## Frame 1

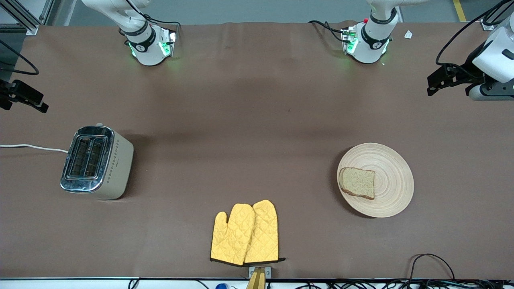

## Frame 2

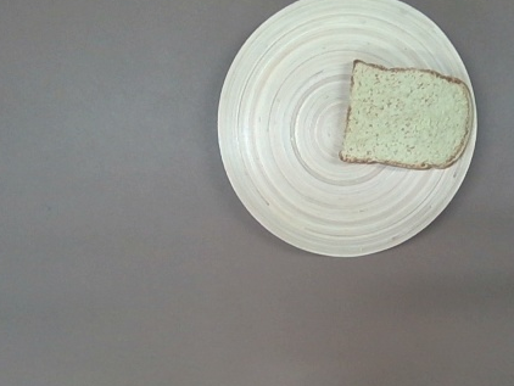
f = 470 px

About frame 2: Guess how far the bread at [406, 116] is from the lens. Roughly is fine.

Around 54 cm.

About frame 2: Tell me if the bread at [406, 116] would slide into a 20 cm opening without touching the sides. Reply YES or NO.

YES.

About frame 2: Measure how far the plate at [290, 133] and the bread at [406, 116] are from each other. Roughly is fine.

It's about 14 cm.

